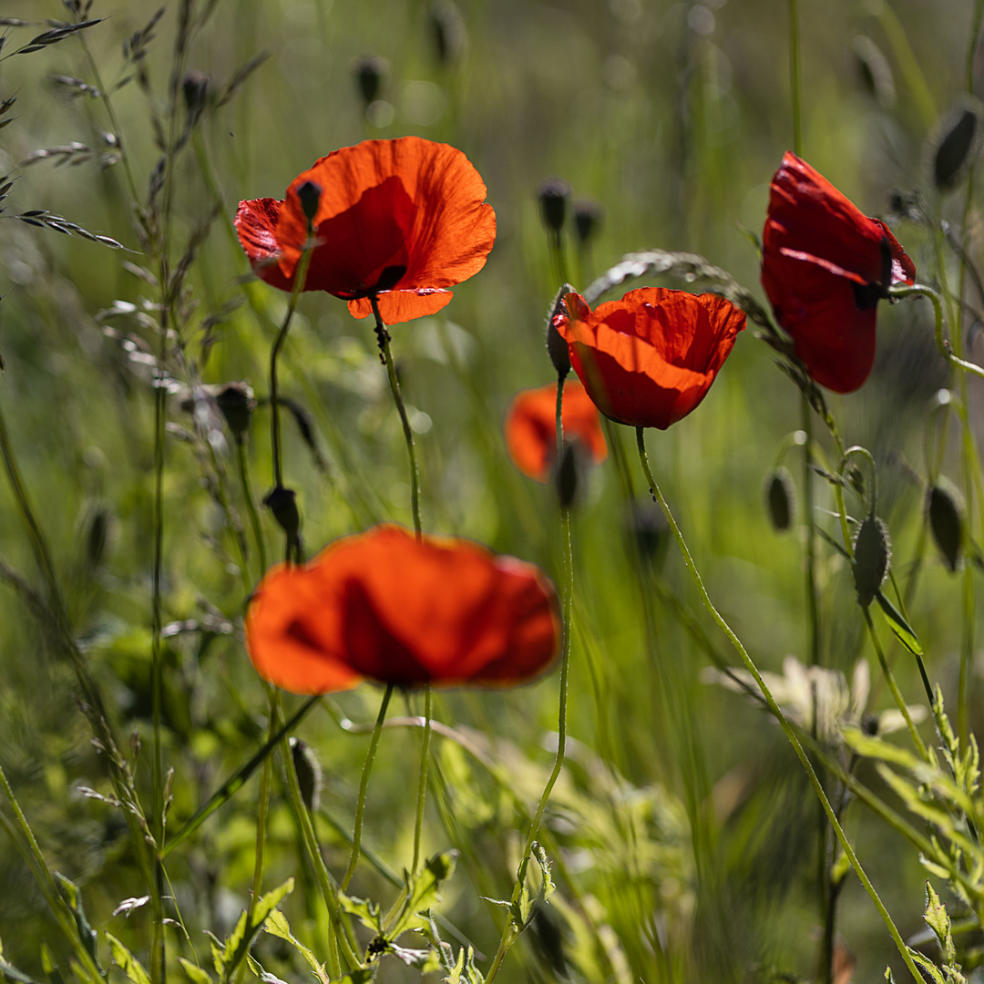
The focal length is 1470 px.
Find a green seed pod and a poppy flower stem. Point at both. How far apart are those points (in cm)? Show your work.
Green seed pod: pixel (947, 521), depth ~ 36.3 cm
Poppy flower stem: pixel (403, 415), depth ~ 30.1 cm
Difference across the image ~ 13.3 cm
Depth difference = 36.3 - 30.1 = 6.2 cm
Straight-line distance = sqrt(difference across the image**2 + depth difference**2) = sqrt(13.3**2 + 6.2**2) = 14.7 cm
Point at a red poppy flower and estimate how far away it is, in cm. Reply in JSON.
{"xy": [403, 616], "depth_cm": 25.5}
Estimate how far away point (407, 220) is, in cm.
31.5
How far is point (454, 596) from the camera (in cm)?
25.3
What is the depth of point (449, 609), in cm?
25.4
